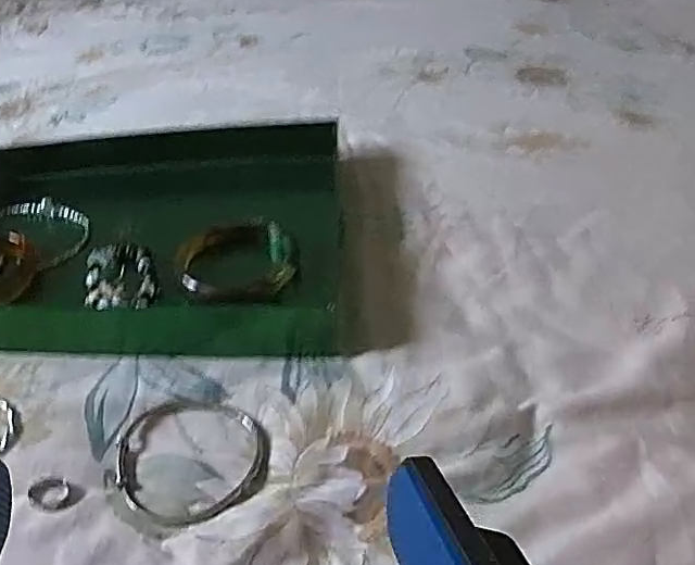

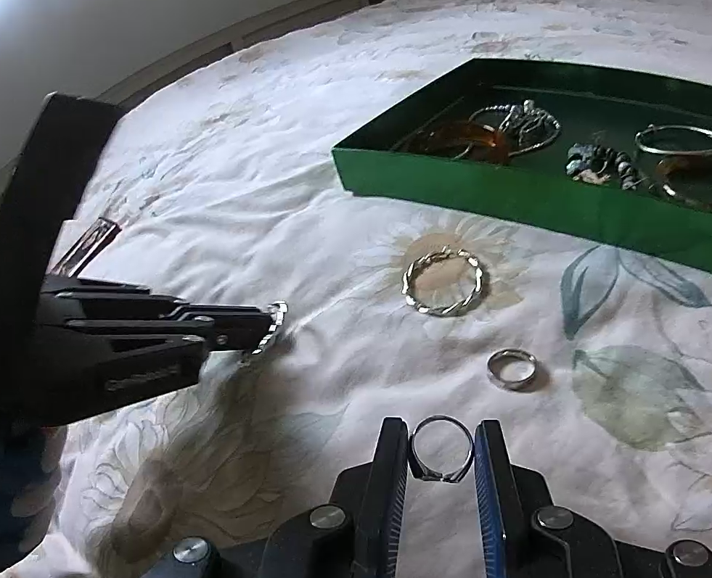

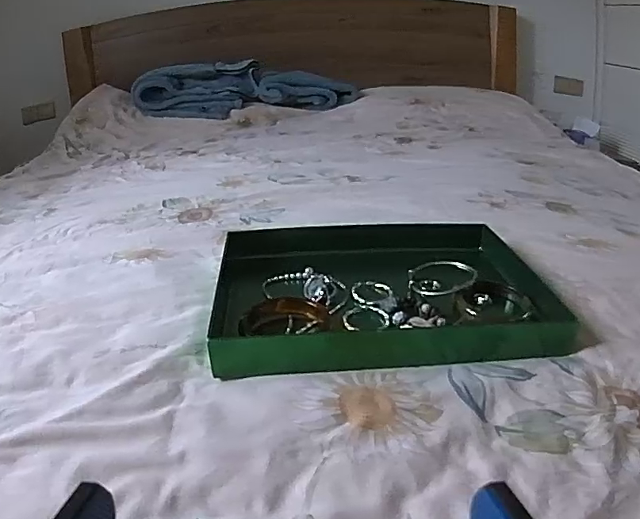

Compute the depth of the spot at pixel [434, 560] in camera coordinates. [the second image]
approx. 0.124 m
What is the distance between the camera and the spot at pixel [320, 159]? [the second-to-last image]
approx. 0.372 m
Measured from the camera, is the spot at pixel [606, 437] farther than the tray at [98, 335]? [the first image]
nope
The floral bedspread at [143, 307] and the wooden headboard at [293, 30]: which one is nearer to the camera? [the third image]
the floral bedspread
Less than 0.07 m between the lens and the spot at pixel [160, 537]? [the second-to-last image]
nope
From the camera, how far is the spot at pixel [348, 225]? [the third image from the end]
approx. 0.436 m
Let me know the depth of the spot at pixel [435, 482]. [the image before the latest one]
approx. 0.144 m
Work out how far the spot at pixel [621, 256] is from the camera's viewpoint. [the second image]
approx. 0.195 m
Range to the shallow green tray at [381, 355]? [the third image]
approx. 0.355 m
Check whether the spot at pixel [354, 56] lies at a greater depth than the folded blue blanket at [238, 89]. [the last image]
yep
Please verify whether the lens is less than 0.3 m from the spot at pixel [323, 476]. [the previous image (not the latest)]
yep
